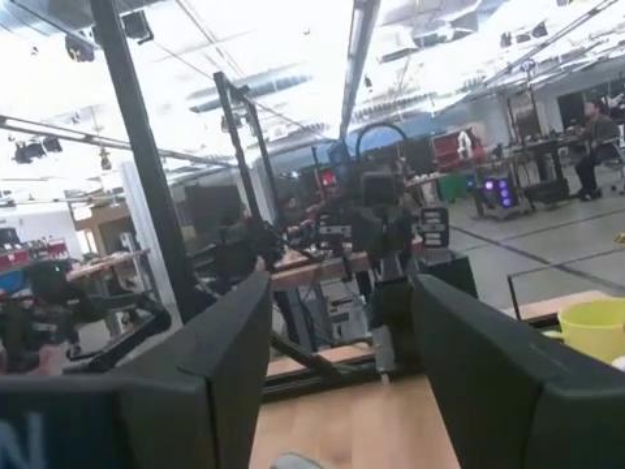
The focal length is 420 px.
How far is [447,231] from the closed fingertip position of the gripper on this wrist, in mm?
519

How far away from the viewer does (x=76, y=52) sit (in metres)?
3.748

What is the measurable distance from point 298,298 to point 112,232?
3597mm

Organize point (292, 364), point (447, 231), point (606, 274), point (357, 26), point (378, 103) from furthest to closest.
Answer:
point (378, 103) → point (357, 26) → point (606, 274) → point (292, 364) → point (447, 231)

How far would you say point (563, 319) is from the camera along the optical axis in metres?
0.478

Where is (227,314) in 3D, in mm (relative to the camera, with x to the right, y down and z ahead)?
(-17, 16, 83)

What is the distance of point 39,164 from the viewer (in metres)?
4.595

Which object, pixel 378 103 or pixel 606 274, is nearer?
pixel 606 274

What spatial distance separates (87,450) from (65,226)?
546.8cm

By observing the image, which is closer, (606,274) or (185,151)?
(606,274)

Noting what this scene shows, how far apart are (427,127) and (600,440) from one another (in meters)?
5.162

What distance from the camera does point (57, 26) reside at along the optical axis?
134.54 inches

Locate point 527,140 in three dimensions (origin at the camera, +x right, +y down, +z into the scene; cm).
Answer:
(250.7, -110.0, 496.5)

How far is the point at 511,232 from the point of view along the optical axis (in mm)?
4398

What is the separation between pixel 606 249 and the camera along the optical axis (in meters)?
3.340

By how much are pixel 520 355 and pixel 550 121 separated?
574.9 cm

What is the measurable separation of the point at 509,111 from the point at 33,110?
5.208 metres

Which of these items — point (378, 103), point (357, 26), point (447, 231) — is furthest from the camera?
point (378, 103)

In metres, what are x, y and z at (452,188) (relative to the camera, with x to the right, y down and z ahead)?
(1.631, -0.541, 4.967)

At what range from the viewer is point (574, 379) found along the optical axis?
0.202 ft

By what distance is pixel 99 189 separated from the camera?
476.0 cm

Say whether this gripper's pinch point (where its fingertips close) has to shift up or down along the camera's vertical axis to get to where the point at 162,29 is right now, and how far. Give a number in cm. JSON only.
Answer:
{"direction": "up", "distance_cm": 185.7}

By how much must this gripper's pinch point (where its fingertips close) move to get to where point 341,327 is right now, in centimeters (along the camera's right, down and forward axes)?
(21.4, 68.9, 310.0)

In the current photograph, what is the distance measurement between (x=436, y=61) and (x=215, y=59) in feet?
8.114

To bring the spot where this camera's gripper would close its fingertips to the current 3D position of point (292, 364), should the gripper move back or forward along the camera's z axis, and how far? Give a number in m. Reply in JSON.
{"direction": "forward", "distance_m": 0.760}

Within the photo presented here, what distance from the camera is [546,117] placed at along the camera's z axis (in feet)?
16.234
